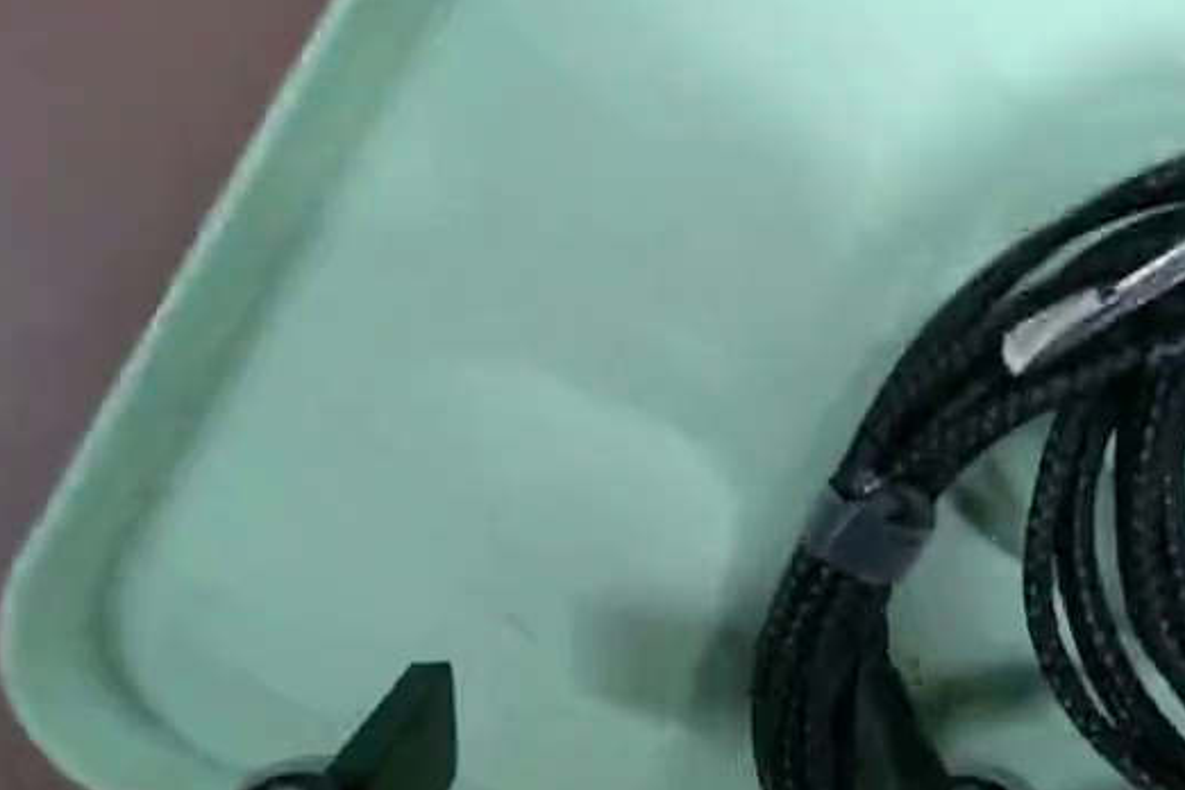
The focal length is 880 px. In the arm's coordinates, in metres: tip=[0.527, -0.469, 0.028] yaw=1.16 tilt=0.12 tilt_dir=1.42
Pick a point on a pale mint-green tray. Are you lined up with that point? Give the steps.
Pale mint-green tray: at (475, 375)
Going straight down, the gripper lands at: (652, 643)
Offset right in the image ≈ -0.034 m
Offset up in the image ≈ 0.055 m
Image right, in the arm's axes = (cos(yaw), sin(yaw)) = (cos(1.16), sin(1.16)) = (0.399, 0.917)
Image up, in the arm's axes = (-sin(yaw), cos(yaw)) = (-0.917, 0.399)
Move = offset right · image right + offset up · image up = -0.034 · (0.399, 0.917) + 0.055 · (-0.917, 0.399) = (-0.064, -0.009) m
Target = tip + move = (0.527, -0.469) + (-0.064, -0.009) = (0.463, -0.478) m
Distance to move = √((-0.064)² + (-0.009)²) = 0.065 m
Lined up (within 0.02 m)? 0.065 ≥ 0.02, so no
